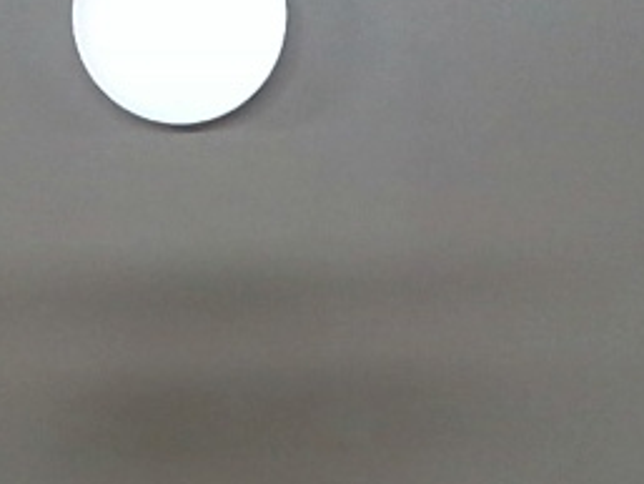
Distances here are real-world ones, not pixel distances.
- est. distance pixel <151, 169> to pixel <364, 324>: 16 cm.
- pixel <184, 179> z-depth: 59 cm.
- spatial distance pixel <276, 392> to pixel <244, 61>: 21 cm.
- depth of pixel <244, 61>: 57 cm.
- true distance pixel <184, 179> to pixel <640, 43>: 29 cm.
